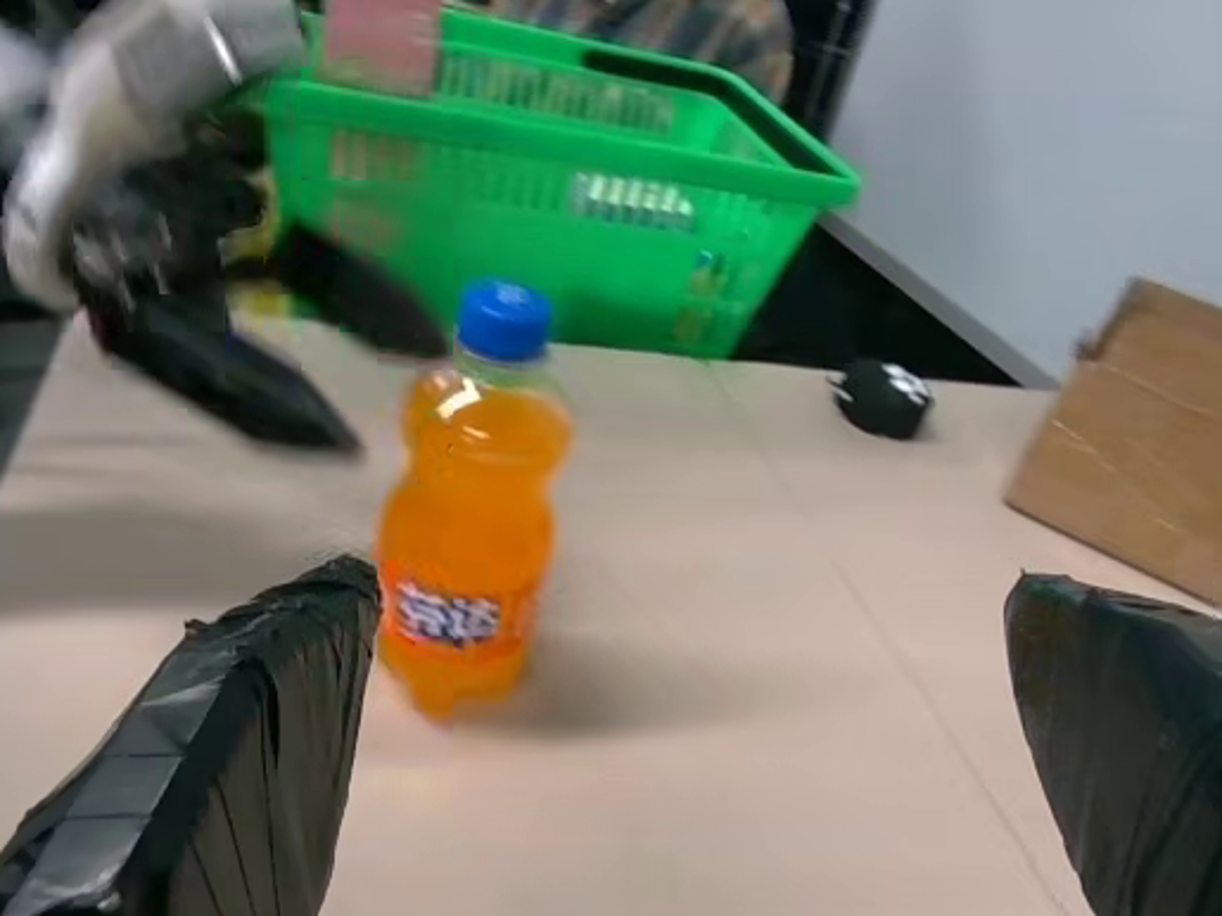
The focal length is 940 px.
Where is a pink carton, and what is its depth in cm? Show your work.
Location: (385, 22)
Opposite edges: (327, 16), (438, 25)
Span in pixels = √((438 − 327)² + (25 − 16)²) = 111 px
Actual span ≈ 6.6 cm
Depth = focal length × actual span ÷ span in pixels = 940 × 6.6 ÷ 111 = 55.9 cm
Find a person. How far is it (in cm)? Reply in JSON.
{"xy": [641, 3], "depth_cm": 113.3}
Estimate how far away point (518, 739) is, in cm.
33.9
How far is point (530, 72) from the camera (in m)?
0.805
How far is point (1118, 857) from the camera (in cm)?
7.8
